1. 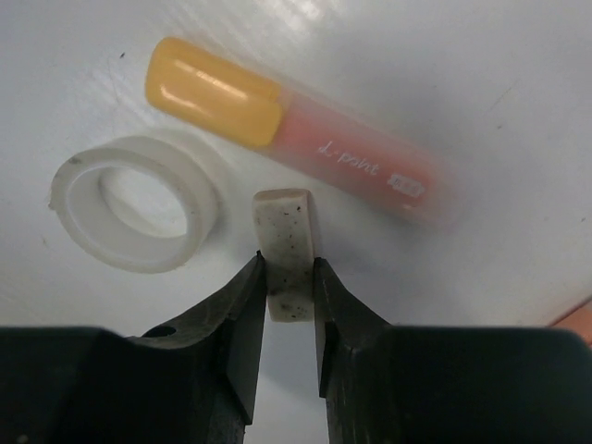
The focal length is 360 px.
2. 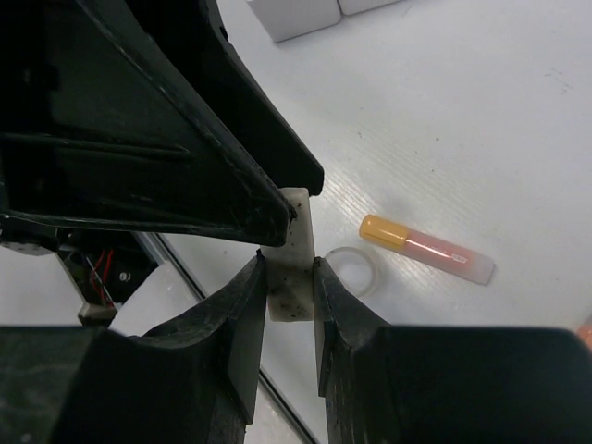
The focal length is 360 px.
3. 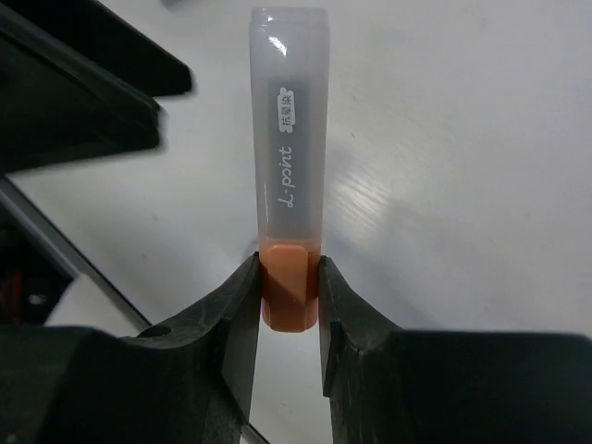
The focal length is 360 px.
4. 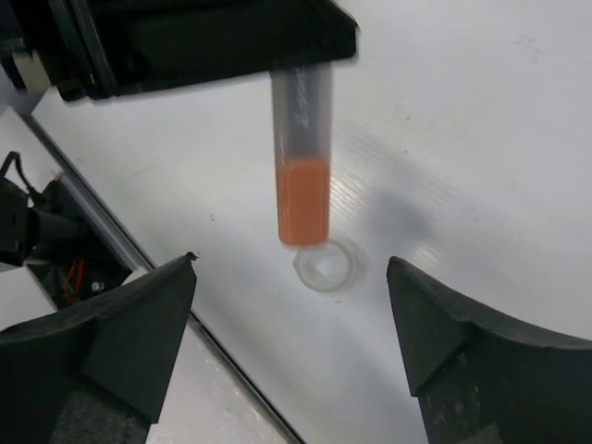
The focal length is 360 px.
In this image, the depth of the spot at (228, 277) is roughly 0.37 m.
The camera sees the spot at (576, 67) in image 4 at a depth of 0.29 m.
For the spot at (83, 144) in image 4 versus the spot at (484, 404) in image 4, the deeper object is the spot at (83, 144) in image 4.
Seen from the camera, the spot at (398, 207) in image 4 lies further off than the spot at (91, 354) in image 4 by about 0.24 m.
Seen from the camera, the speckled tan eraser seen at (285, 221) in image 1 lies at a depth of 0.13 m.
